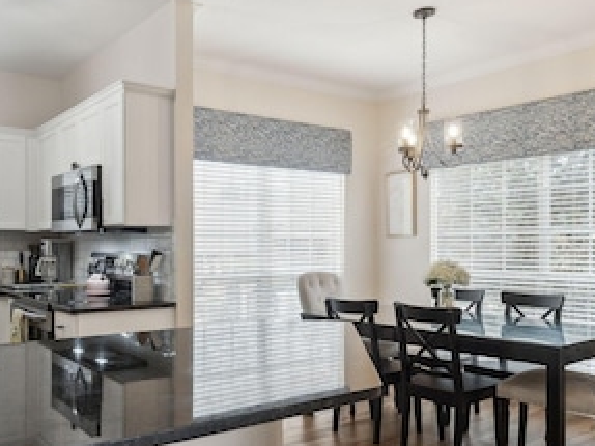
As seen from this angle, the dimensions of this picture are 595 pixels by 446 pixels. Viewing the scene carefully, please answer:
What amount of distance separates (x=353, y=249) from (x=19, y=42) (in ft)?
11.6

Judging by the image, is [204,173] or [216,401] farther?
[204,173]

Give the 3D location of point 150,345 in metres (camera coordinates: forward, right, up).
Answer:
(1.75, -0.48, -0.40)

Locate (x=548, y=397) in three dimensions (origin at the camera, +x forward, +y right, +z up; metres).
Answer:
(3.15, 1.23, -0.90)

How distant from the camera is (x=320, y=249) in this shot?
5568 mm

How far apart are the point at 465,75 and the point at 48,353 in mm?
4613

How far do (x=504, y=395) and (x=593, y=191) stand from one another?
1962mm

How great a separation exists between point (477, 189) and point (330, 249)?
1.37 meters

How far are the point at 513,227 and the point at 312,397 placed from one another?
4180 mm

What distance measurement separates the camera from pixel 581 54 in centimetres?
468

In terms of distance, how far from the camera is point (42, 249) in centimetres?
452

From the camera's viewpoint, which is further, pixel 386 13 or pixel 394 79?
pixel 394 79

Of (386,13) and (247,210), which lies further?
(247,210)

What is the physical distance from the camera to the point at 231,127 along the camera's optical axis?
484 cm

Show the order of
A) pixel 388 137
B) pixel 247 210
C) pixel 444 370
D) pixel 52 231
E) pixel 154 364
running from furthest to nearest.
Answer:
pixel 388 137 > pixel 247 210 > pixel 52 231 > pixel 444 370 > pixel 154 364

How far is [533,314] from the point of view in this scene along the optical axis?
4.89 m

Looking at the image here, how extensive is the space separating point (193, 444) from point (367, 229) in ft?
15.6

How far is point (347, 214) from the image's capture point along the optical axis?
18.9ft

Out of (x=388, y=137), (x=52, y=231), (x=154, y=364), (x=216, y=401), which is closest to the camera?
(x=216, y=401)

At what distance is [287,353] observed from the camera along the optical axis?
67.1 inches

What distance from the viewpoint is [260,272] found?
5.07 metres

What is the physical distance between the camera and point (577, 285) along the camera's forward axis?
464 centimetres

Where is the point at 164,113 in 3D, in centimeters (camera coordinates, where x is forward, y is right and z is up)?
(351, -86, 68)
